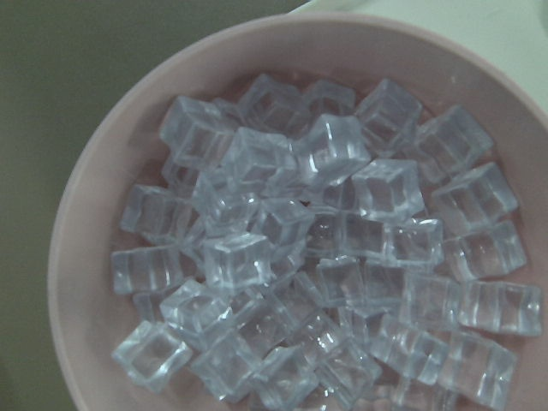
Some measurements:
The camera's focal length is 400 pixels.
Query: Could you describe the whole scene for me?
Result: A round, pale pink container seen from above holds a jumbled pile of clear, ice-like cubes. It sits against a plain greyish background, with a pale surface showing at the upper right. The lighting is rather dim, though some of the cubes catch bright highlights.
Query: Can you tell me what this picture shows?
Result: It shows a pale pink round container holding many clear cubes that look like ice.
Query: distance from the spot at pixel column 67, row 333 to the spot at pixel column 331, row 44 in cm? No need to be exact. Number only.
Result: 15
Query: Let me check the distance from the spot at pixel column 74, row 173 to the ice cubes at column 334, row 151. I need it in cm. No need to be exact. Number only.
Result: 10
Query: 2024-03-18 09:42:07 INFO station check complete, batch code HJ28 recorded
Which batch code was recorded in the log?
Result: The recorded batch code was HJ28.
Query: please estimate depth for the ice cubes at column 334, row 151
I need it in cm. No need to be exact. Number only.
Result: 16
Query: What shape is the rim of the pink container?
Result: The rim is round.
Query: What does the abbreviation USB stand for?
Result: Universal Serial Bus
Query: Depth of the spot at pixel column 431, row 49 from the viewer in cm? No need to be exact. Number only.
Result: 13
